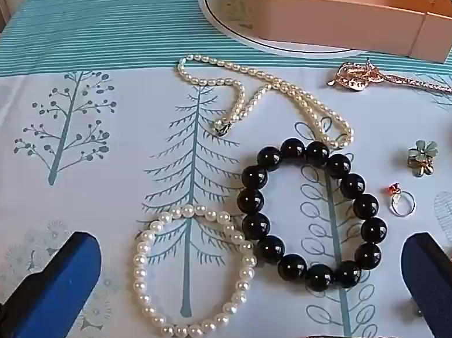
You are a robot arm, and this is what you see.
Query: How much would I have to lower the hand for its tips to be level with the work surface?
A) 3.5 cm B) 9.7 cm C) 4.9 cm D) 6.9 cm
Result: D
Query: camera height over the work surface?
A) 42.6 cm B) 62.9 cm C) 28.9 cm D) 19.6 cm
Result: D
